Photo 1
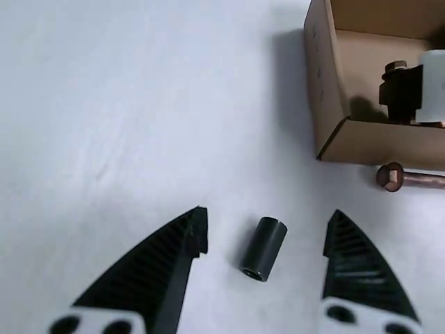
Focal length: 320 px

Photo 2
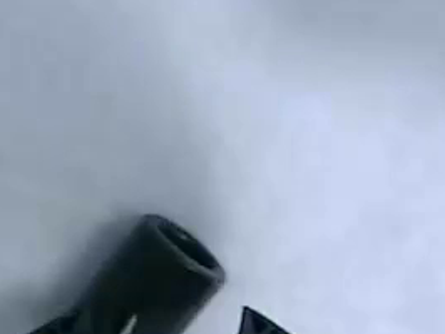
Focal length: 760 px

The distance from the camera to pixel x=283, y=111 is 138 millimetres.
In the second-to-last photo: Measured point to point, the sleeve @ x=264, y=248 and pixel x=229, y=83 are 135 millimetres apart.
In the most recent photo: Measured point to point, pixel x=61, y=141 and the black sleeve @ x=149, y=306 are 37 millimetres apart.
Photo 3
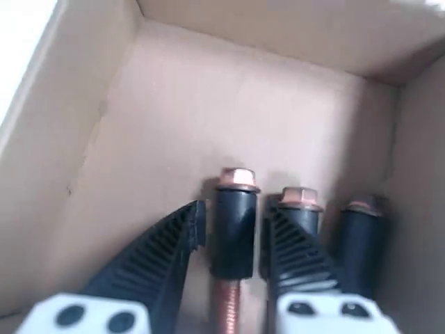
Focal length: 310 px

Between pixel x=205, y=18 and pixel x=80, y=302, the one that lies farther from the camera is pixel x=205, y=18.
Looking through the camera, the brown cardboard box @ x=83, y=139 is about 144 millimetres away.
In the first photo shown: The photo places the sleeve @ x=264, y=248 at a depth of 179 millimetres.
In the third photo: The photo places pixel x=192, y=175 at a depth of 145 millimetres.
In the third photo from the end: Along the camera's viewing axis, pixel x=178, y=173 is 211 millimetres out.
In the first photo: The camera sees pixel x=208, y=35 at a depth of 273 millimetres.
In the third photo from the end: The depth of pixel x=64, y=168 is 202 millimetres.
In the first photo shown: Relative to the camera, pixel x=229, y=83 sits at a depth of 252 millimetres.
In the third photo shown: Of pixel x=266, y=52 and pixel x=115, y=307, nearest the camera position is pixel x=115, y=307.
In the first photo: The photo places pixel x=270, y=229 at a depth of 185 millimetres.
